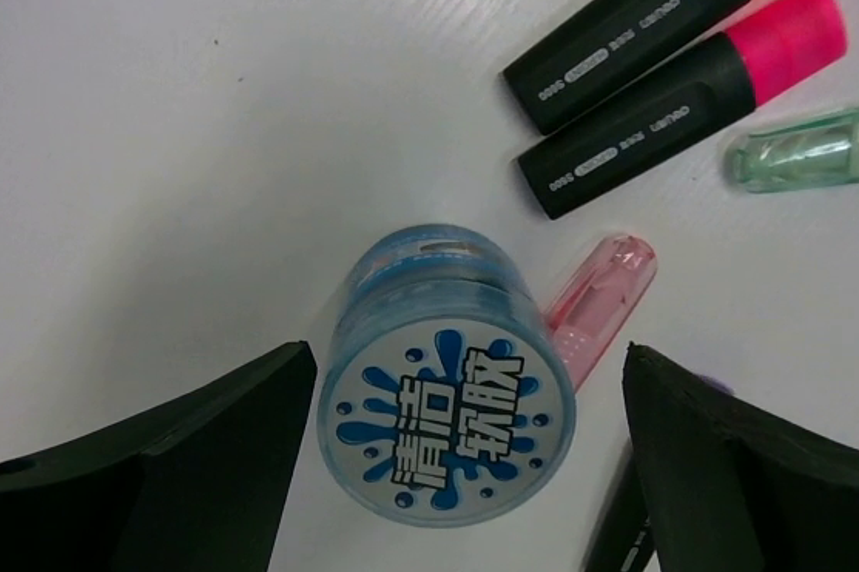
Q1. For the next grasp on the pink stub @ (x=794, y=36), shift left or shift right?
A1. Right.

Q2. Looking down the gripper's axis, how far ahead of the tips is the pink stub @ (x=794, y=36)? I need it in centimetres. Round it.
A2. Approximately 9 centimetres.

